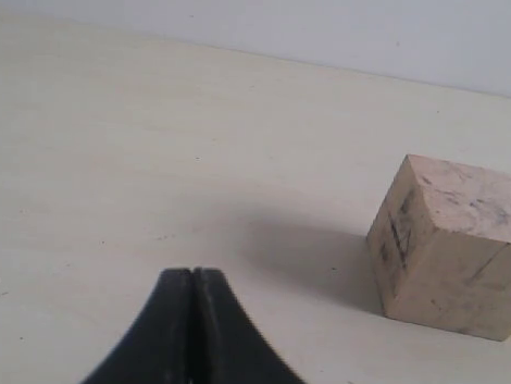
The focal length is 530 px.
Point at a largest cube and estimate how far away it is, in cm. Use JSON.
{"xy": [453, 256], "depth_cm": 30.5}
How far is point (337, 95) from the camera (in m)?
0.60
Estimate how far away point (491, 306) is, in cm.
32.4
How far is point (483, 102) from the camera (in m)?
0.64
